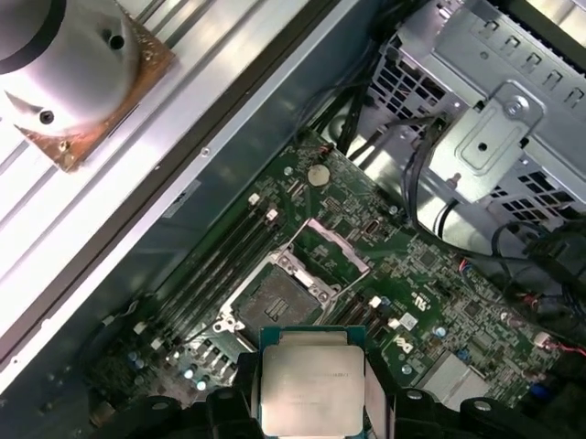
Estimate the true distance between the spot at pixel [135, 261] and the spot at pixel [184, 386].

14.5 centimeters

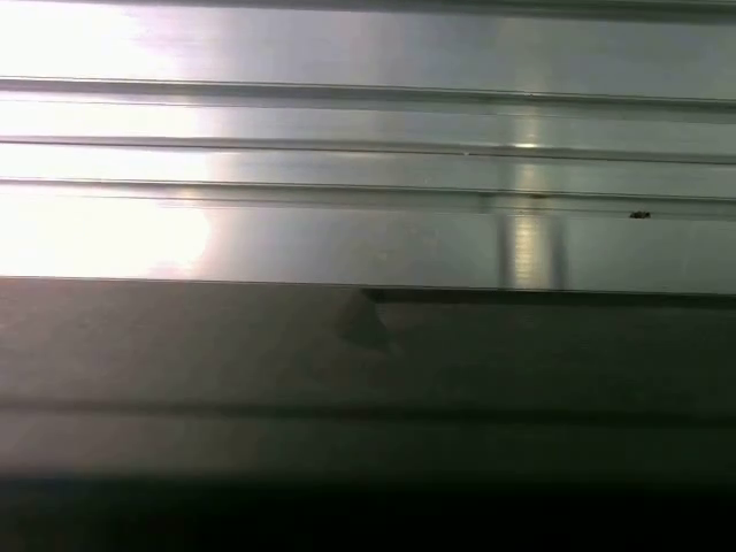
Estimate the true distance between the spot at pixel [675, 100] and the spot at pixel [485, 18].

9.2 centimeters

